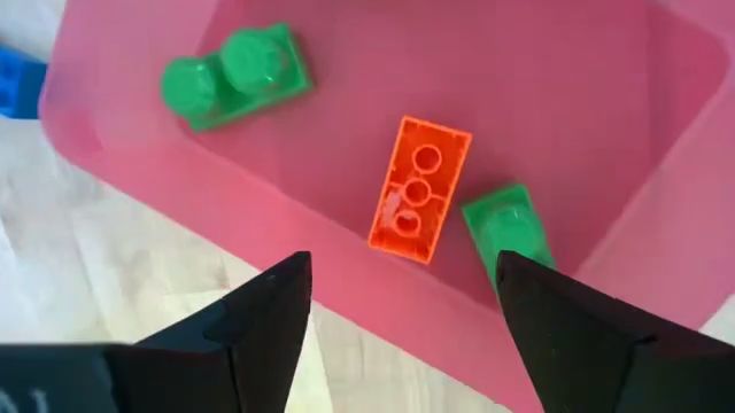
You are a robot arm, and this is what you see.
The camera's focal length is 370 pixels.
Teleop here, how wide is the green block at (221, 85) so I can set the jaws (m)? No need to be exact. Number only.
Answer: 0.03
What's the span of the green block at (221, 85) along its longest direction (m)? No need to be exact. Number only.
Answer: 0.06
From the camera, how far is the blue block at (21, 69) (m)? No need to be exact. Number only.
Answer: 0.19
Compute the depth of the green block at (221, 85) in camera coordinates. Measure in m. No need to be exact. Number only.
Answer: 0.17
